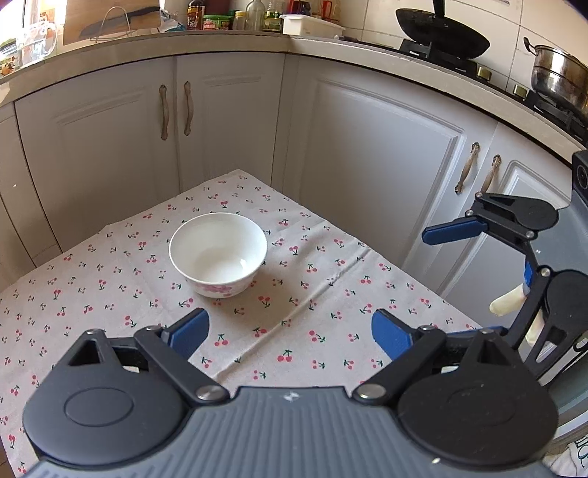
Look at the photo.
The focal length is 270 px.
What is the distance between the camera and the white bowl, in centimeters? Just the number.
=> 34.1
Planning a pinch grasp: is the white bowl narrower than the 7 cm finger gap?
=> No.
